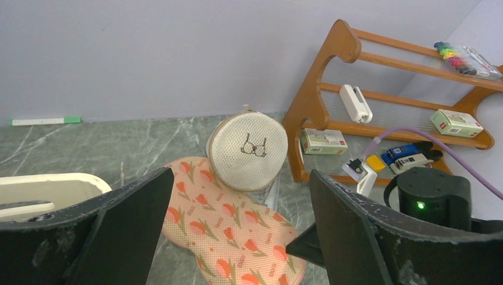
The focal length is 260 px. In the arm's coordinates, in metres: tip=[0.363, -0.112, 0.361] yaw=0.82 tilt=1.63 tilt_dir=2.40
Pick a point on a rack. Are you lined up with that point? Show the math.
Rack: at (348, 43)
Spot straight below the gripper: below the image
Gap right in the image ≈ 0.190 m
Gap up in the image ≈ 0.346 m
Image right, in the arm's axes = (cos(yaw), sin(yaw)) = (cos(0.82), sin(0.82)) = (0.682, 0.731)
Image up, in the arm's axes = (-sin(yaw), cos(yaw)) = (-0.731, 0.682)
Move = gap right × image right + gap up × image up = 0.190 × (0.682, 0.731) + 0.346 × (-0.731, 0.682) = (-0.123, 0.375) m
New position = tip + move = (0.363, -0.112) + (-0.123, 0.375) = (0.240, 0.263) m
Distance to move = √((-0.123)² + 0.375²) = 0.395 m
Lined up (within 0.02 m)? 0.395 ≥ 0.02, so no
